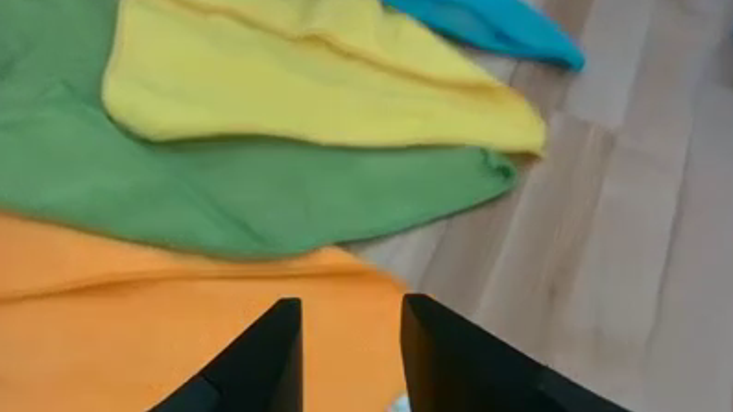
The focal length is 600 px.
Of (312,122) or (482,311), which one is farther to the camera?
(312,122)

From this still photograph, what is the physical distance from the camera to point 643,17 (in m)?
0.501

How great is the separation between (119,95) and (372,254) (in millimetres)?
194

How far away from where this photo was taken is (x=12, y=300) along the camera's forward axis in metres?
0.303

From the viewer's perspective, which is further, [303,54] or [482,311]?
[303,54]

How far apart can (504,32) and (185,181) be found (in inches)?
10.39

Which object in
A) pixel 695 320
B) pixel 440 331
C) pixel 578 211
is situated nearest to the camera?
pixel 440 331

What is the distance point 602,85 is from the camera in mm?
452

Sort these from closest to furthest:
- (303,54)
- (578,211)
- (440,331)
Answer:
(440,331) < (578,211) < (303,54)

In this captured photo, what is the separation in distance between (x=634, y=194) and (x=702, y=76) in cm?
13.6

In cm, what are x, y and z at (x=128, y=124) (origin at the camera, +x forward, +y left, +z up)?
(36.7, 15.2, 5.2)

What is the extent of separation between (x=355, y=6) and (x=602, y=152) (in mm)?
203

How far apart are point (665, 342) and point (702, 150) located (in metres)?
0.152

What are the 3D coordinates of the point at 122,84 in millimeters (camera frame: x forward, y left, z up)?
(382, 162, 81)

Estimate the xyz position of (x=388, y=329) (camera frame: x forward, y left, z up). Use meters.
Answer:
(0.319, -0.011, -0.066)

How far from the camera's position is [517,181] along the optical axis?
39.2cm

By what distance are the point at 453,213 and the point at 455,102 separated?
8.4 centimetres

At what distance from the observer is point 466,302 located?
1.112 ft

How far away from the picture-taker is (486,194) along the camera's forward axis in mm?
378

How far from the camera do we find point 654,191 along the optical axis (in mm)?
399

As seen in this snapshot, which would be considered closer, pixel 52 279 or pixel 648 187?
pixel 52 279

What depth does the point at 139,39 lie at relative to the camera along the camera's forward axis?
1.364ft

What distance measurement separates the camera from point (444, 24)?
1.513 ft
